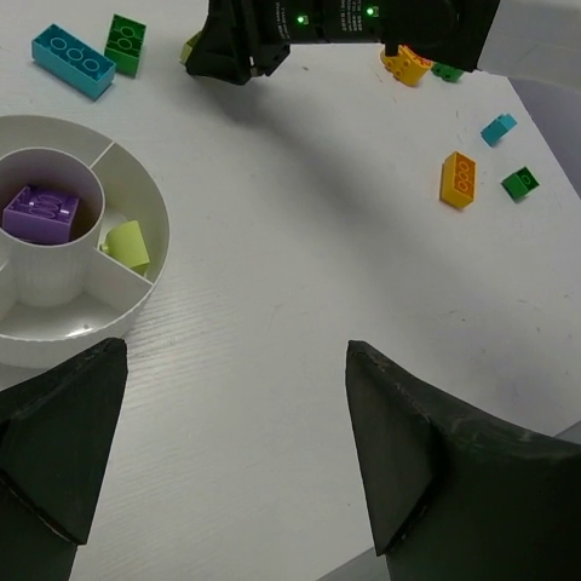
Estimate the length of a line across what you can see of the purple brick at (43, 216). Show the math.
True size ≈ 3.2 cm
Opposite edges: (7, 208), (71, 223)
Size in pixels = √((71 − 7)² + (223 − 208)²) = 66 px
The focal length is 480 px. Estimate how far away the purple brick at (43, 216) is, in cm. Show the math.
Distance = focal length × true size ÷ size in pixels = 480 × 3.2 ÷ 66 = 23.3 cm
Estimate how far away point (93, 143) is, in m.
0.31
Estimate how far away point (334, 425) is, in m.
0.40
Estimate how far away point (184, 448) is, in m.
0.35
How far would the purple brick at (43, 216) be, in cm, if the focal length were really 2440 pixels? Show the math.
Distance = focal length × true size ÷ size in pixels = 2440 × 3.2 ÷ 66 = 118.3 cm
